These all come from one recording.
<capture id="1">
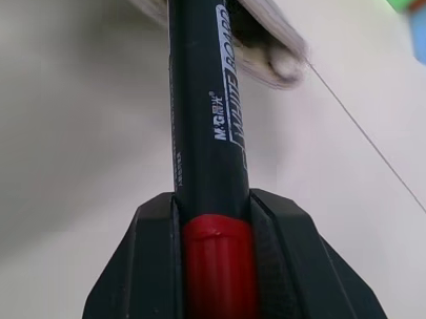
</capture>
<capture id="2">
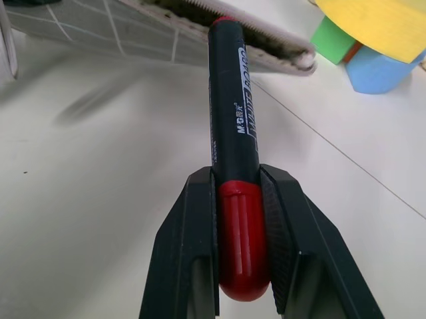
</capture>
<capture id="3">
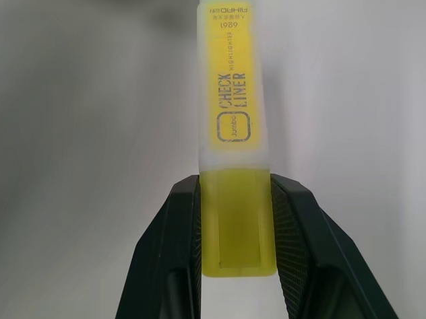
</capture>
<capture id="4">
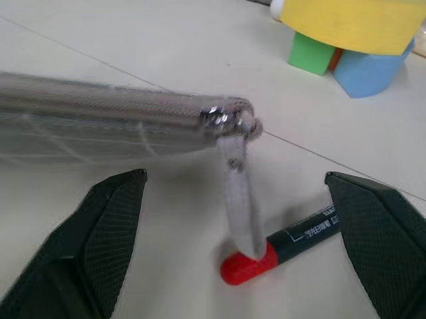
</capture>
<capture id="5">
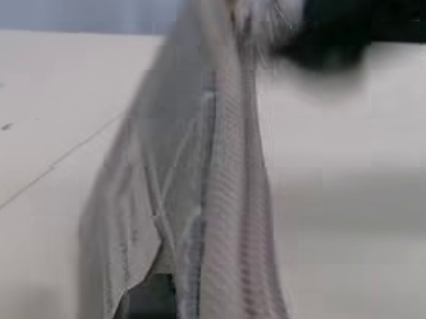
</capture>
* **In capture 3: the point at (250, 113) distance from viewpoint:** 94mm
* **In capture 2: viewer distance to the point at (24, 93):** 194mm
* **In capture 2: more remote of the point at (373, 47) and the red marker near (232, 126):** the point at (373, 47)
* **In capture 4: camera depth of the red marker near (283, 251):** 161mm
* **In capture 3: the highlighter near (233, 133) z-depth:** 92mm
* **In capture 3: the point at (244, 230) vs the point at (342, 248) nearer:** the point at (342, 248)
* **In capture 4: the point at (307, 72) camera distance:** 340mm
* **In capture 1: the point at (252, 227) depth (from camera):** 86mm
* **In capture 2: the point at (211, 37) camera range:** 120mm
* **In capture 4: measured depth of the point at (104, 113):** 78mm
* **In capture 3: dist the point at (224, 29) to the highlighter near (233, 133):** 44mm
